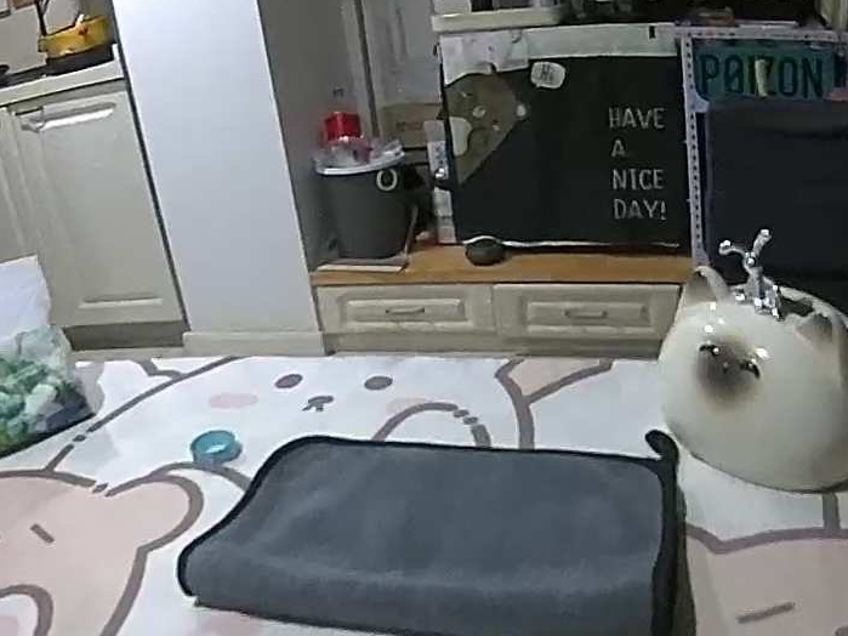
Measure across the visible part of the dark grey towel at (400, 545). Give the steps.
Physical size ≈ 30.7 cm
Endpoints: (187, 549), (679, 542)
Size in pixels = √((679 - 187)² + (549 - 542)²) = 492 px
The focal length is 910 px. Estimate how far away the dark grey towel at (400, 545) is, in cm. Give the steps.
Depth = focal length · physical size / size in pixels = 910 · 30.7 / 492 = 56.8 cm
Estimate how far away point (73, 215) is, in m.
2.614
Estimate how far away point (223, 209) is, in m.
2.439
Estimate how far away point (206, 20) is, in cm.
213.2
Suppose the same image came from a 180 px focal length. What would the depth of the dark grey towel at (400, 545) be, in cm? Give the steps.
Depth = focal length · physical size / size in pixels = 180 · 30.7 / 492 = 11.2 cm
